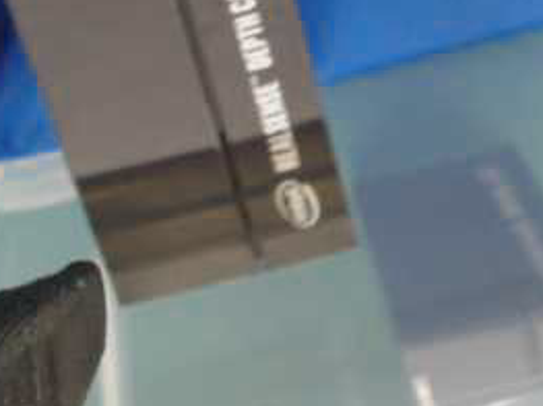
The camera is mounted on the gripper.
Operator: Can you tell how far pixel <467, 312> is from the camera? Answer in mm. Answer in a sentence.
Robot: It's about 278mm away.
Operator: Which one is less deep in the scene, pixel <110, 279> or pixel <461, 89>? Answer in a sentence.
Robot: It looks like pixel <110, 279> is nearer.
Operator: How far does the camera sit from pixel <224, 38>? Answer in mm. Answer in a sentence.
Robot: I'd say 259mm.
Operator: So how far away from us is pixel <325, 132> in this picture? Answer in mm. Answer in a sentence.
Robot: I'd estimate 271mm.
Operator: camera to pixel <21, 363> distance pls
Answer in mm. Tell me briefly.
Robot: 137mm or so.
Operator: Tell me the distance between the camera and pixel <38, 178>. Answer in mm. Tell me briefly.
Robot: Around 366mm.
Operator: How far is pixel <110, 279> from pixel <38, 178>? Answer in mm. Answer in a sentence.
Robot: The distance is about 94mm.
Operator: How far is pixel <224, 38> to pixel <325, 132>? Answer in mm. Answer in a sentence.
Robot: My estimate is 30mm.
